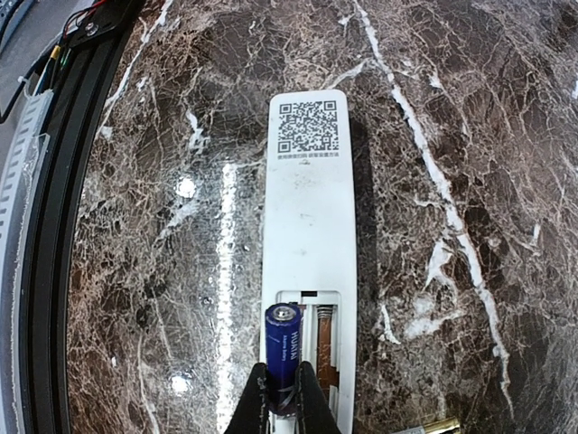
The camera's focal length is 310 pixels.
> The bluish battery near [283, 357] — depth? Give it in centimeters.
8.2 cm
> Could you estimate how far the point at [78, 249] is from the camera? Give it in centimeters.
16.2 cm
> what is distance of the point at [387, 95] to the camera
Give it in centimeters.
14.7 cm
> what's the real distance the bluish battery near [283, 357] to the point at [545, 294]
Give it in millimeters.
126 mm
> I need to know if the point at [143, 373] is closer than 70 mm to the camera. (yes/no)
no
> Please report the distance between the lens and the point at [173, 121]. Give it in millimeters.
170 mm
